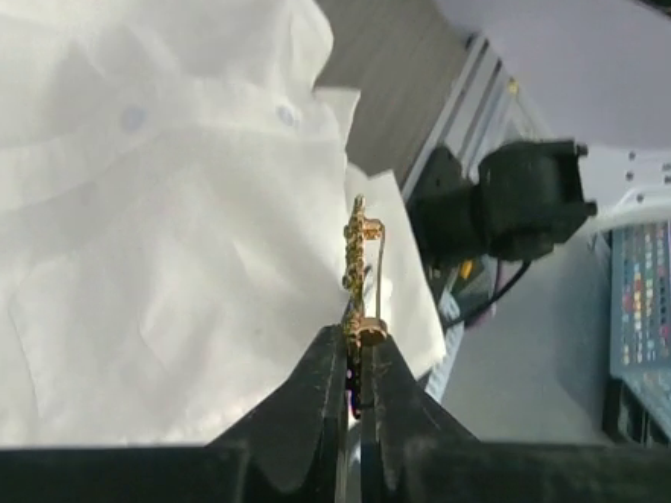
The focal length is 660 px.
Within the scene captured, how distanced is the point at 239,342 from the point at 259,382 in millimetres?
19

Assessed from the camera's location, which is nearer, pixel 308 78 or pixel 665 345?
pixel 308 78

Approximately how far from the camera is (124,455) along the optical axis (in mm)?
34

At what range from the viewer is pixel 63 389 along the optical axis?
11.86 inches

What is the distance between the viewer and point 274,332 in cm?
28.1

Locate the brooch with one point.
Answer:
(361, 268)

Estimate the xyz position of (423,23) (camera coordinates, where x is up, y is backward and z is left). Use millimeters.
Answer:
(242, -695, -94)

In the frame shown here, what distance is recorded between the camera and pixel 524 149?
0.498 m

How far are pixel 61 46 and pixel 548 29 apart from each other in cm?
56.7

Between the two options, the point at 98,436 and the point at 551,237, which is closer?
the point at 98,436

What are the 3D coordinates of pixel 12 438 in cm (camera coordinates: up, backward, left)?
(-8.2, -29.0, 14.1)

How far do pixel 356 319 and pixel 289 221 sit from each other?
0.531ft

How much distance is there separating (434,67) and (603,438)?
46.9cm

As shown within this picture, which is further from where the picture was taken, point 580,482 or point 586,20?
point 586,20

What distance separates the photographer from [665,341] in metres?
0.764

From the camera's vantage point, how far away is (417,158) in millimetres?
623

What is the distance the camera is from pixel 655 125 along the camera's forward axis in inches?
30.63

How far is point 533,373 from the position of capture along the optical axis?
0.681 metres
